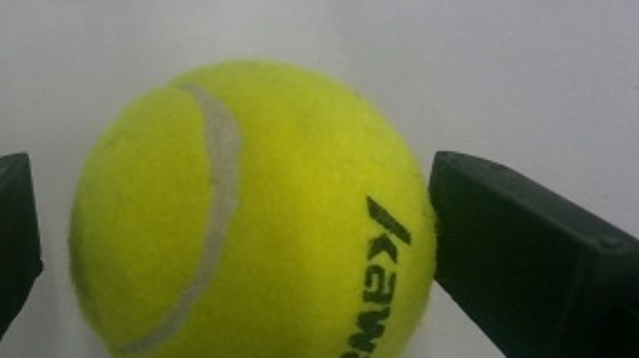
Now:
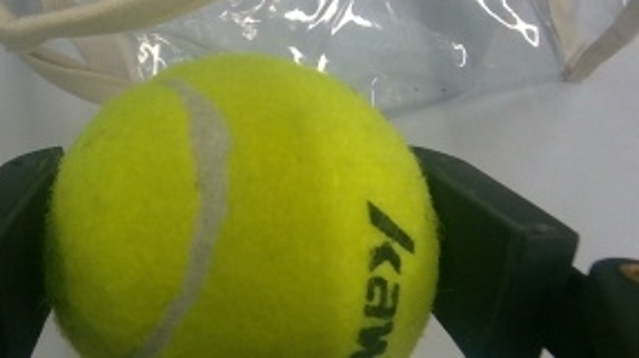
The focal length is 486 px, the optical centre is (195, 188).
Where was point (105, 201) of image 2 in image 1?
moved
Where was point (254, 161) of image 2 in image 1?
moved
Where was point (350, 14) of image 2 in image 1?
out of view
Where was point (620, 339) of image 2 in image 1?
on the gripper
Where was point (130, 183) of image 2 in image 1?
moved
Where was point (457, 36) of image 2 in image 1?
out of view
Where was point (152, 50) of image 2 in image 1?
out of view
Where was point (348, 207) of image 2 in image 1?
moved
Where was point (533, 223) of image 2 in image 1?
on the gripper
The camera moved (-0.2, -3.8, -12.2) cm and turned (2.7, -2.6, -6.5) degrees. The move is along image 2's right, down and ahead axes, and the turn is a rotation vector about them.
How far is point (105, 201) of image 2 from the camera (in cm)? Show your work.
Same point in image 1: it moved, so can't triangulate
Depth ≈ 7.4 cm
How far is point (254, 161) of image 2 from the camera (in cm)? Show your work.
Same point in image 1: it moved, so can't triangulate
Depth ≈ 6.9 cm
